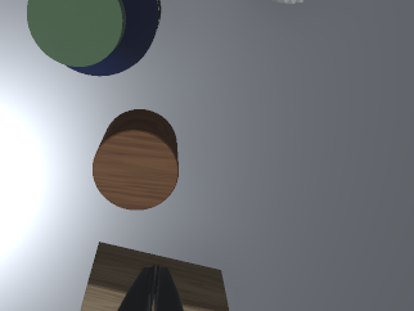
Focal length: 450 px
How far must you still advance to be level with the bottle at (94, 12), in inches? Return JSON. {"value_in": 0.5}
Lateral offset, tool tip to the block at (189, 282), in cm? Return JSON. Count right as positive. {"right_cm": 1.2}
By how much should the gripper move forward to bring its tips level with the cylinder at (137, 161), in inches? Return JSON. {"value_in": 4.5}
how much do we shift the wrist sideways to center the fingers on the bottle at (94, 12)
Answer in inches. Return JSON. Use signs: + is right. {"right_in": -0.7}
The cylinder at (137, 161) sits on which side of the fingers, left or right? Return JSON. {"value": "left"}
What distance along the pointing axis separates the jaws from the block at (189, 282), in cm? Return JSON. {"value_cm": 14.4}
